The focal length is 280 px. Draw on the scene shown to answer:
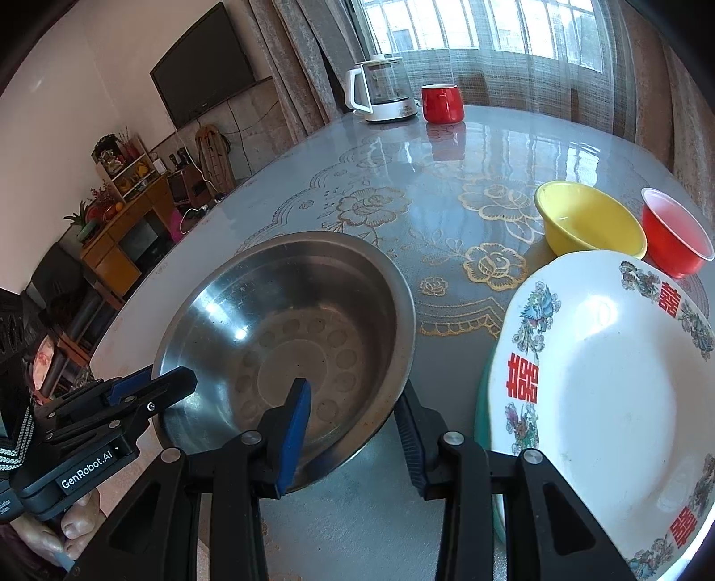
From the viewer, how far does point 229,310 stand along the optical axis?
19.6 cm

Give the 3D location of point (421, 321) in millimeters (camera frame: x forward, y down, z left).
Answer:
(188, 7, -48)

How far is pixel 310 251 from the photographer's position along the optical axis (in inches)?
7.36

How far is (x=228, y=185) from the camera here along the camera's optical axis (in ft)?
5.37

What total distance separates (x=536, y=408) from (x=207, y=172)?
2173mm

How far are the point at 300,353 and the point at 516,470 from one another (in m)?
0.16

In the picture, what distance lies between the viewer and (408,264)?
0.737 feet

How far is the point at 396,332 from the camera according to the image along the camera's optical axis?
0.13 metres

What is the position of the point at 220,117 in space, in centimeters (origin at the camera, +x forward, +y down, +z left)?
(127.3, -123.5, 83.2)

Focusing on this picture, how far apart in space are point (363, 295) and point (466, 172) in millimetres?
260

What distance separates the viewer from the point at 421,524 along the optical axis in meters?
0.11

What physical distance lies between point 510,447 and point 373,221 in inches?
9.67

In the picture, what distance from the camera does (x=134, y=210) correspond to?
1.82 meters

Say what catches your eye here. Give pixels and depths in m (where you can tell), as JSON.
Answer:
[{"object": "white kettle", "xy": [379, 90]}, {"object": "red bowl", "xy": [674, 233]}, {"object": "white decorated plate", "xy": [603, 389]}, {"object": "yellow bowl", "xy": [585, 224]}, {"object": "large steel bowl", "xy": [290, 340], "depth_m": 0.197}, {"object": "red mug", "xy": [441, 103], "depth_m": 0.411}]

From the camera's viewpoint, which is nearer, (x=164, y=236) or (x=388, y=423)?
(x=388, y=423)

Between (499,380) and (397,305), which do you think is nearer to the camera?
(499,380)

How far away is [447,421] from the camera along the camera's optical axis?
0.14 metres
